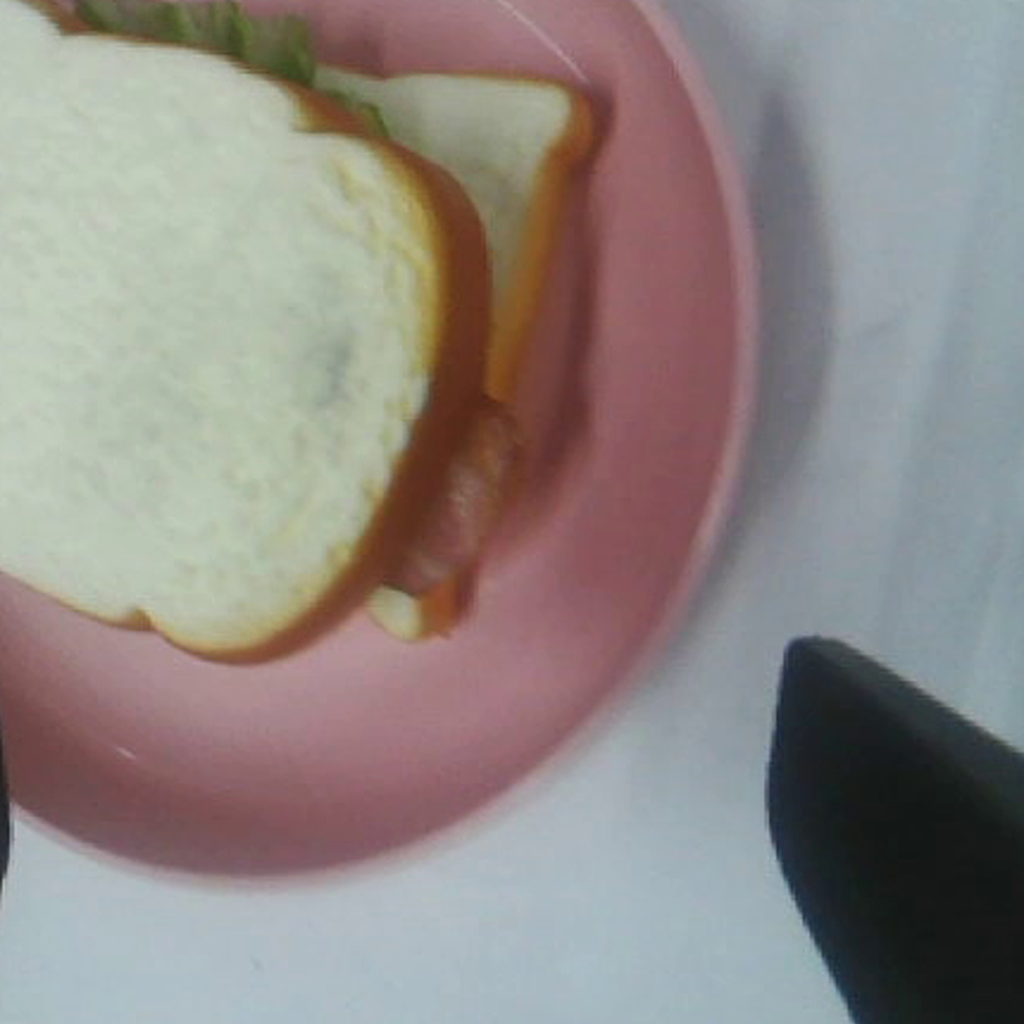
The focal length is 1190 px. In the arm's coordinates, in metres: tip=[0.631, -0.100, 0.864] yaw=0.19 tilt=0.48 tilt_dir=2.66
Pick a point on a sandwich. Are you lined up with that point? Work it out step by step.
Sandwich: at (182, 298)
Where the gripper would land: (583, 559)
Offset right in the image ~ -0.064 m
Offset up in the image ~ 0.048 m
Image right, in the arm's axes = (cos(yaw), sin(yaw)) = (cos(0.19), sin(0.19)) = (0.982, 0.189)
Image up, in the arm's axes = (-sin(yaw), cos(yaw)) = (-0.189, 0.982)
Move = offset right * image right + offset up * image up = -0.064 * (0.982, 0.189) + 0.048 * (-0.189, 0.982) = (-0.072, 0.035) m
Goal = tip + move = (0.631, -0.100) + (-0.072, 0.035) = (0.559, -0.065) m
Length of the move = sqrt((-0.072)**2 + 0.035**2) = 0.080 m
Lined up (within 0.02 m)? 0.080 >= 0.02, so no
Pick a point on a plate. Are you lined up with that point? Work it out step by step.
Plate: at (334, 753)
Where the gripper would land: (583, 559)
Offset right in the image ~ -0.051 m
Offset up in the image ~ -0.045 m
Image right, in the arm's axes = (cos(yaw), sin(yaw)) = (cos(0.19), sin(0.19)) = (0.982, 0.189)
Image up, in the arm's axes = (-sin(yaw), cos(yaw)) = (-0.189, 0.982)
Move = offset right * image right + offset up * image up = -0.051 * (0.982, 0.189) + (-0.045) * (-0.189, 0.982) = (-0.042, -0.054) m
Goal = tip + move = (0.631, -0.100) + (-0.042, -0.054) = (0.589, -0.154) m
Length of the move = sqrt((-0.042)**2 + (-0.054)**2) = 0.068 m
Lined up (within 0.02 m)? 0.068 >= 0.02, so no
